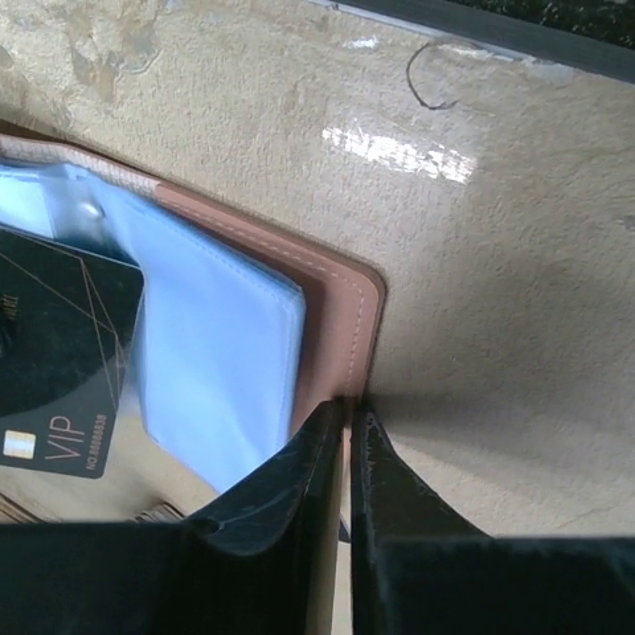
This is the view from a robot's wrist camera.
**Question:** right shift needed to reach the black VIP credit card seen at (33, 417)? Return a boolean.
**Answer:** False

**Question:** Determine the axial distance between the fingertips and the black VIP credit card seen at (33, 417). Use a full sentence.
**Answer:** The black VIP credit card seen at (33, 417) lies ahead of the gripper tips, along the gripper axis, by 13 millimetres.

